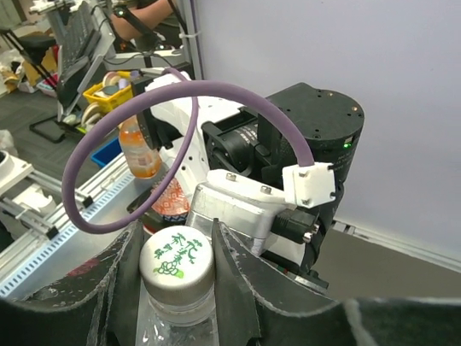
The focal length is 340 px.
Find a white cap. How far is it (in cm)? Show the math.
Location: (177, 259)
Endpoints: (177, 226), (177, 305)
Span in the image = 305 − 226 = 79 px
Actual span ≈ 3.0 cm
Depth = focal length × actual span / span in the image = 340 × 3.0 / 79 = 12.9 cm
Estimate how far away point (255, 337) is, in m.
0.066
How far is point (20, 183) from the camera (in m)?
0.990
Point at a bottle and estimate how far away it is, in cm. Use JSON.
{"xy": [177, 344], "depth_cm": 14.5}
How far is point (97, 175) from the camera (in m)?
0.981
